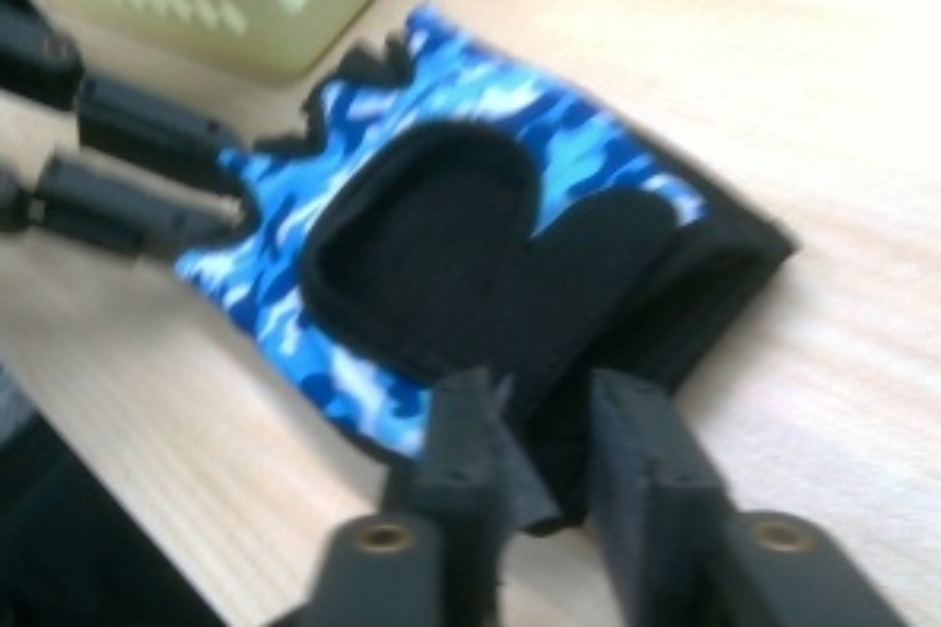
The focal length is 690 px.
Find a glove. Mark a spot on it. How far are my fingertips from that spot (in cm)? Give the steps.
Where the fingertips would meet: at (530, 418), depth: about 11.2 cm
Glove: at (487, 233), depth: about 12.4 cm
Forward = object depth - fingertip depth = 12.4 - 11.2 = 1.2 cm
Right of the fingertips: about -0.7 cm
Down from the fingertips: about -3.2 cm
Distance = sqrt(forward^2 + right^2 + down^2) = sqrt(1.2^2 + (-0.7)^2 + (-3.2)^2) = 3.5 cm
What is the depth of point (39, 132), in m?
0.258
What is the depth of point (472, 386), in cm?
9.4
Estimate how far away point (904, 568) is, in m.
0.107
